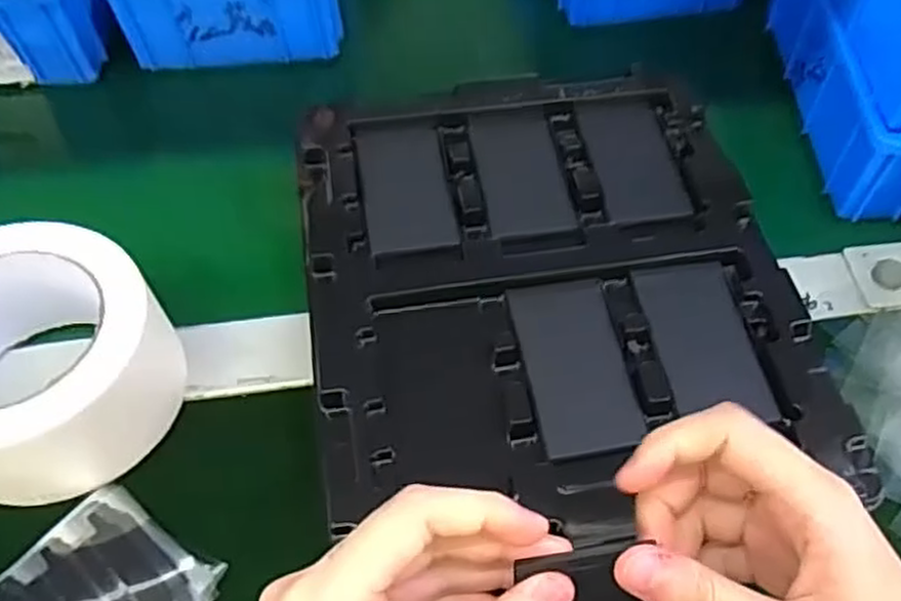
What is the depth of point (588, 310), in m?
0.351
